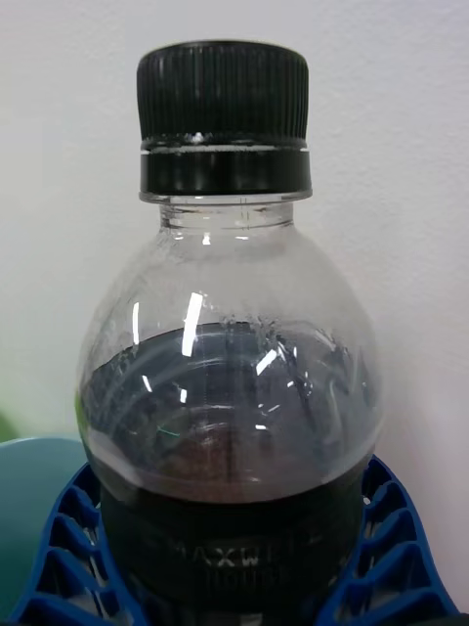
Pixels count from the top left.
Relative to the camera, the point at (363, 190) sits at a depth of 17 centimetres.
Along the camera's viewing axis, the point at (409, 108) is 16 centimetres out.
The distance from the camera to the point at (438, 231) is 17 centimetres.
